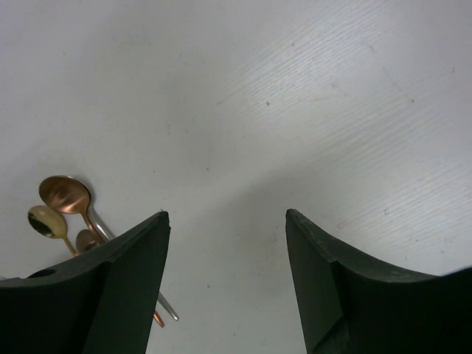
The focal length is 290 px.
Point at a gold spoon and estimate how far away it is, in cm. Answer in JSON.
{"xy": [45, 220], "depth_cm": 32.9}
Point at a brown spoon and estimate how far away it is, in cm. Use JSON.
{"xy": [63, 193], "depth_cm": 30.8}
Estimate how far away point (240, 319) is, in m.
0.319
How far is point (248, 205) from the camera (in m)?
0.293
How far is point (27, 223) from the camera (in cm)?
35.3
